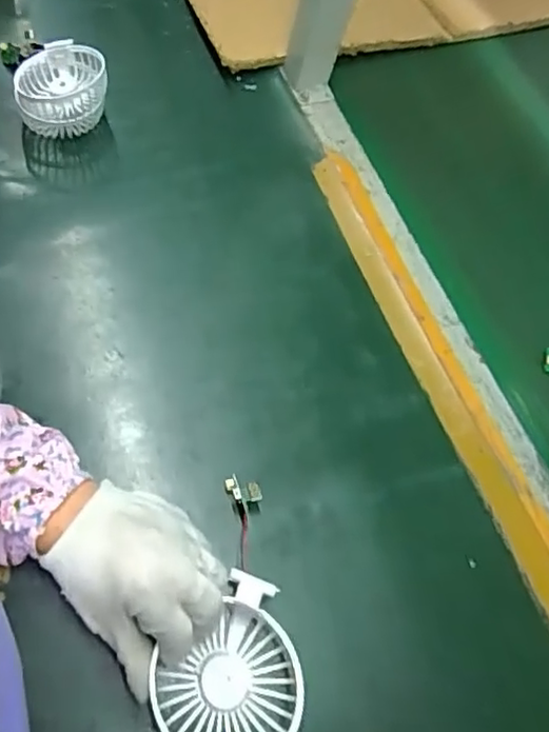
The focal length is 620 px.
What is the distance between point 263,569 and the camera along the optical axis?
0.458 meters

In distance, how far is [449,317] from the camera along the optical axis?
56.5cm

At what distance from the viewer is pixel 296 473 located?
487 millimetres

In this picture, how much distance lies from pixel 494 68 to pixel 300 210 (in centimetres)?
31.2

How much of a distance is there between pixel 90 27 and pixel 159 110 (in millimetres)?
161

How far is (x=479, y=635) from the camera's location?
1.554 feet

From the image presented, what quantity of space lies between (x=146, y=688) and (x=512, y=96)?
0.679 m

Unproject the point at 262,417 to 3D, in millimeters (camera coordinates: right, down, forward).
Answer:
(-13, 36, 495)

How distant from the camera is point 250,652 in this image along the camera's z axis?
43.5cm

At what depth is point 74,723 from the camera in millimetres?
405

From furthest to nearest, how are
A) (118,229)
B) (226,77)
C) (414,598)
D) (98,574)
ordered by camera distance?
1. (226,77)
2. (118,229)
3. (414,598)
4. (98,574)

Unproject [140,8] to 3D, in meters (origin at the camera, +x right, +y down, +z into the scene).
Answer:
(-0.155, -0.423, 0.671)

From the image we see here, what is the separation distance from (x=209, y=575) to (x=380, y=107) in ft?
1.771

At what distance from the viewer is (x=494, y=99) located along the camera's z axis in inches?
28.35

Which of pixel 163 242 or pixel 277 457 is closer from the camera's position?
pixel 277 457

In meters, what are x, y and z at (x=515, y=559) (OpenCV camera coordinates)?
(0.155, 0.125, 0.492)

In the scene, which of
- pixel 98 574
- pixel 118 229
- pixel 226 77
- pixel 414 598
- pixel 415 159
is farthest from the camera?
pixel 415 159

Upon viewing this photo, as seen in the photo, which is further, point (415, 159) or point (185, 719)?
point (415, 159)

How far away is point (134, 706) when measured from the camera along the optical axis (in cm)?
41.6

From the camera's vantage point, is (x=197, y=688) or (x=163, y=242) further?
(x=163, y=242)

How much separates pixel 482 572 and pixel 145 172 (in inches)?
16.68

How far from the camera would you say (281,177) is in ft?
1.969

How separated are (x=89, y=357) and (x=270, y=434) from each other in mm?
155
